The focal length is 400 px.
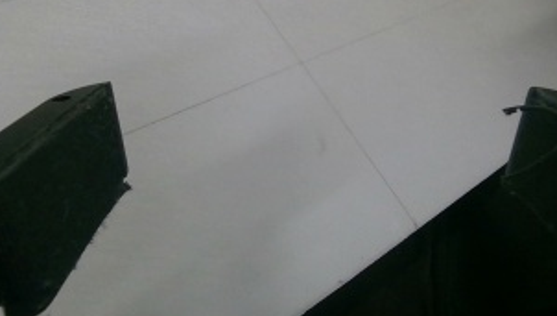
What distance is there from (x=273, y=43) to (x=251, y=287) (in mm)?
129

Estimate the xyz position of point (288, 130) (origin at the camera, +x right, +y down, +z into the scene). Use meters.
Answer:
(0.005, -0.014, 0.199)

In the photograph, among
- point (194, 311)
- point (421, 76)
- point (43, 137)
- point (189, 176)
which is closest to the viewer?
point (43, 137)

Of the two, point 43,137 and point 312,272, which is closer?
point 43,137

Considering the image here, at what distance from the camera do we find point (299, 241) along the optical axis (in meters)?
0.18

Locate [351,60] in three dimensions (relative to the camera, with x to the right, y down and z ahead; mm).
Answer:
(43, -57, 228)

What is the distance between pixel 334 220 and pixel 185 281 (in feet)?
0.23

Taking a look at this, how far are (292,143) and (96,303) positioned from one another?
0.348ft

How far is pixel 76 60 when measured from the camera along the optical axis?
188 mm

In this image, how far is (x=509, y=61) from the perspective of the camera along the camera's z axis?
261 mm

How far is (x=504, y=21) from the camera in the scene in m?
0.28

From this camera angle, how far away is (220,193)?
178mm

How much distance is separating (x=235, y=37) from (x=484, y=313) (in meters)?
0.18

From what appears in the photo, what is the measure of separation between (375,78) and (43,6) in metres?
0.18

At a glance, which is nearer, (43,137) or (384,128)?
(43,137)

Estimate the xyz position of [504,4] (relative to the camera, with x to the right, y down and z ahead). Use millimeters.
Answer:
(168, -114, 286)

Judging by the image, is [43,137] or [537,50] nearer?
[43,137]

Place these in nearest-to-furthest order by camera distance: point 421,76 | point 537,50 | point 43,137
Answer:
point 43,137 < point 421,76 < point 537,50

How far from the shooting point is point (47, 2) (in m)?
0.20

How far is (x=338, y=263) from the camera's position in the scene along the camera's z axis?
0.581 feet

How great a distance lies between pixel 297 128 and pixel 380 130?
0.153ft

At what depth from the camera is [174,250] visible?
0.16 metres

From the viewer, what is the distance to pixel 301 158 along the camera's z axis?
19.5 centimetres
